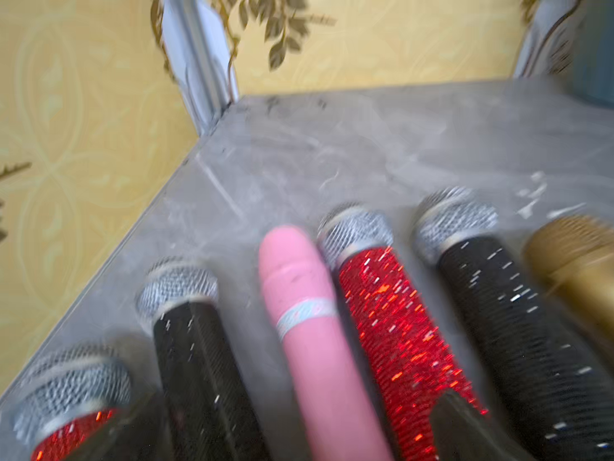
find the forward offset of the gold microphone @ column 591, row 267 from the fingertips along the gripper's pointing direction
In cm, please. 6.2 centimeters.
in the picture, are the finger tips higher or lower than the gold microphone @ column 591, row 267 Lower.
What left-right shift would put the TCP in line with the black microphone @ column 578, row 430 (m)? 0.107 meters right.
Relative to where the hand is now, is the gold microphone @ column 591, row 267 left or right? Right.
